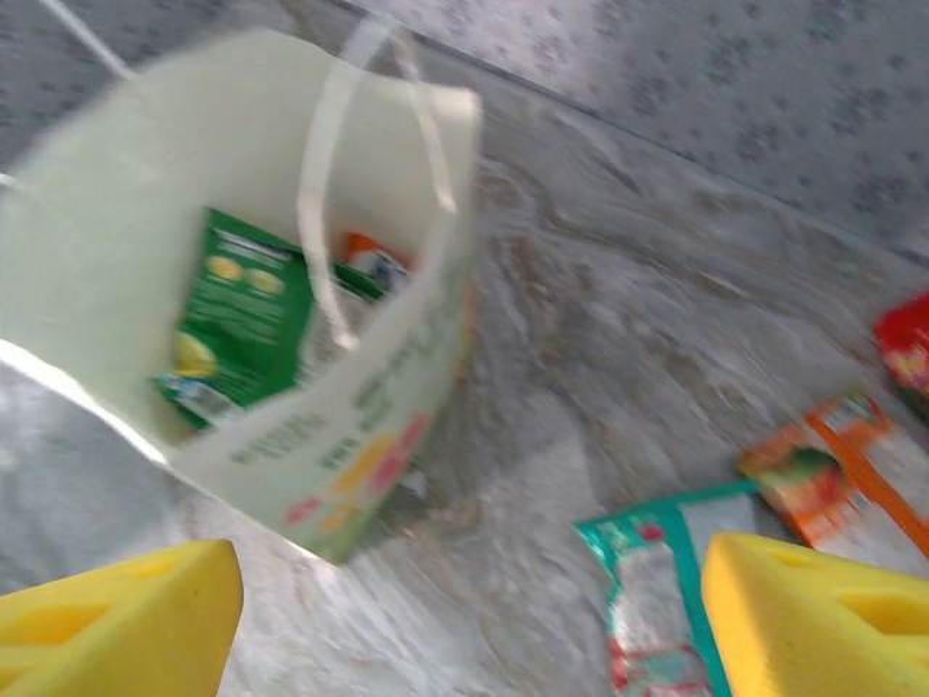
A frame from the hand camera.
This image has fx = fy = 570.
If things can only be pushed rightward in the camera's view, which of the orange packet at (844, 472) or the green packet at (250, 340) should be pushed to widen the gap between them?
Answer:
the orange packet
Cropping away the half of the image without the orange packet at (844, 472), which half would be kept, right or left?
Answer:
right
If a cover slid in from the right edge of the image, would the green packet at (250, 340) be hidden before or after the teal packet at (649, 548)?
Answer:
after
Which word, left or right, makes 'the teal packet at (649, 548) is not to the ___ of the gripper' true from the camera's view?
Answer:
left
